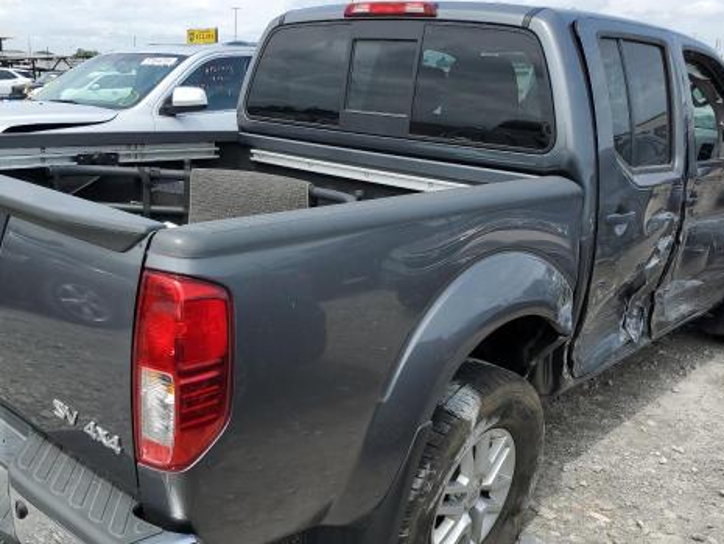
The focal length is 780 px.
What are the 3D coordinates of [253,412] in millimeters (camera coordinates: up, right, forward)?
(-323, -252, 1783)

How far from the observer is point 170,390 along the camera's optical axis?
167cm

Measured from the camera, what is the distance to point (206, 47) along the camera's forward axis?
7154 mm

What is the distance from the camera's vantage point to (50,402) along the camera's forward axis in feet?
6.47

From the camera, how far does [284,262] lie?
70.8 inches

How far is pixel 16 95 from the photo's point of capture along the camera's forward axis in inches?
743

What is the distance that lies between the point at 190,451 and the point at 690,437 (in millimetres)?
3128

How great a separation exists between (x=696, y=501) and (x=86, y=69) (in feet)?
21.8

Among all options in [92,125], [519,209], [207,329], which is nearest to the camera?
[207,329]

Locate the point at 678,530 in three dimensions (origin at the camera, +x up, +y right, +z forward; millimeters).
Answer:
(-1048, 1279, 3200)

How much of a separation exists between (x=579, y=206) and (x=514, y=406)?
779 millimetres

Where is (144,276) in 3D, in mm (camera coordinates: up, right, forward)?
(-10, -473, 1676)

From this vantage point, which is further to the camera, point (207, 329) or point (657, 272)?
point (657, 272)

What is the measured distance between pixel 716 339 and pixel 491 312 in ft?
12.1

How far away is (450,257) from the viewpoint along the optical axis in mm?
2256

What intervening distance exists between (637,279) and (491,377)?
3.99 feet

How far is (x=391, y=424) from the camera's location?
2155 mm

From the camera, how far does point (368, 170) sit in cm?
349

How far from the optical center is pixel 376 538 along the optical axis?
2.29 m

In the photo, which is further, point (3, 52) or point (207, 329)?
point (3, 52)

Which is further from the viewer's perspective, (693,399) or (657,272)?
(693,399)

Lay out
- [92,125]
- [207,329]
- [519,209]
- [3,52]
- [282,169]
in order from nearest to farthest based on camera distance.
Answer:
[207,329] < [519,209] < [282,169] < [92,125] < [3,52]

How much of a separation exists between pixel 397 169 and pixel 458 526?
1.50m
